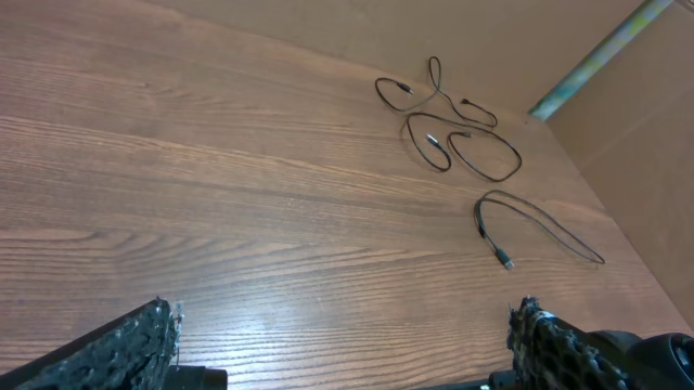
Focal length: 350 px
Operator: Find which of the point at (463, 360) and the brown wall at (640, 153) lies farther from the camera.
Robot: brown wall at (640, 153)
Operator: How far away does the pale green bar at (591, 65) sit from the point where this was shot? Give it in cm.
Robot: 104.3
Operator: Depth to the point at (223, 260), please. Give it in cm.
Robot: 45.0
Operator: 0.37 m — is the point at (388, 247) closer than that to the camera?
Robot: no
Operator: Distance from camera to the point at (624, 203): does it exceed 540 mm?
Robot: yes
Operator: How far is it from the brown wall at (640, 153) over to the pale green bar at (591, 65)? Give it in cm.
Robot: 30.5
